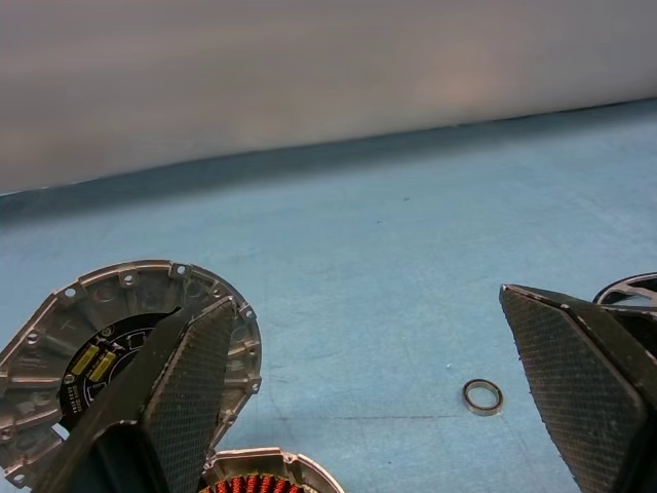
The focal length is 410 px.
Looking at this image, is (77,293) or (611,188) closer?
(77,293)

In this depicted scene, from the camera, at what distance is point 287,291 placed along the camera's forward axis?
12.36 inches

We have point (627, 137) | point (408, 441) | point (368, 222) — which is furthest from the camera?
point (627, 137)

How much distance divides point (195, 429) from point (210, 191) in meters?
0.40

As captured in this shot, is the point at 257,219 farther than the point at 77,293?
Yes

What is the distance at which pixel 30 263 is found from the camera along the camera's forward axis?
0.37 m

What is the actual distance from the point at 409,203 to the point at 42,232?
0.37m

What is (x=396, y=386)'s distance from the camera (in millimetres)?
237

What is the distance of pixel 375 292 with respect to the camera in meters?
0.30

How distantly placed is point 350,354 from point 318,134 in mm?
331

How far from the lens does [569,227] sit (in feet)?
1.16

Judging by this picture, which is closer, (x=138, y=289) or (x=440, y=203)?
(x=138, y=289)

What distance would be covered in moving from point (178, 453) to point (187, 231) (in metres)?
0.34

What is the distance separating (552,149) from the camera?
0.47 meters

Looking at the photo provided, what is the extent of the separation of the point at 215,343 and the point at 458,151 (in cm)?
45.2

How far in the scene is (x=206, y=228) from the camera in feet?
1.28

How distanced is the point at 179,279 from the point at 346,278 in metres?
0.19

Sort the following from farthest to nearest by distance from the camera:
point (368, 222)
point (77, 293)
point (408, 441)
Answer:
1. point (368, 222)
2. point (408, 441)
3. point (77, 293)

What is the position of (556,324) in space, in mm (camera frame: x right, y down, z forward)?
(46, 15, 81)

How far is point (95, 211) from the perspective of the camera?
0.44 metres

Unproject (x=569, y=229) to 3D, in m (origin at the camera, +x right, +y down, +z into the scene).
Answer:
(0.209, -0.018, 0.349)

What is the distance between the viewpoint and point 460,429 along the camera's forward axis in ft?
0.69

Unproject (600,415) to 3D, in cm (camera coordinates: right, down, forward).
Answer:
(4.6, 2.8, 6.8)
